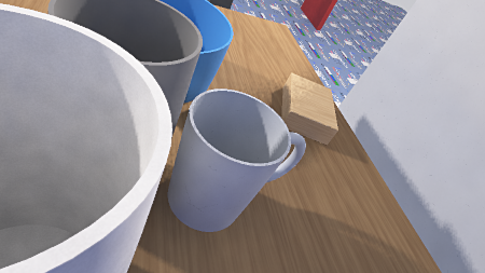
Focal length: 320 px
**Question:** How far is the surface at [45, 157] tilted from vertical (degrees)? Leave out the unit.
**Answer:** 2

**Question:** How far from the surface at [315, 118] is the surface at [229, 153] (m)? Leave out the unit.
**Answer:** 0.153

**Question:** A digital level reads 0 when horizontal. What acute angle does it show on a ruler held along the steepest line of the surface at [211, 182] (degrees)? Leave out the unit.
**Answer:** 87

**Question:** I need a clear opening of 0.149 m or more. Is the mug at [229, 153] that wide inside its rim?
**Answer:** no

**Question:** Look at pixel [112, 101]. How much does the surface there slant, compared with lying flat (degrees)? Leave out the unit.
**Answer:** 89

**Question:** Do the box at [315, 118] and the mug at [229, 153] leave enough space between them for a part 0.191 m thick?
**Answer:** no

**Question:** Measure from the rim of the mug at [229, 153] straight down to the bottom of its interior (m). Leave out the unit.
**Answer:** 0.090

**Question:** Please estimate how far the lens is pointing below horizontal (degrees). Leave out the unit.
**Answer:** 39

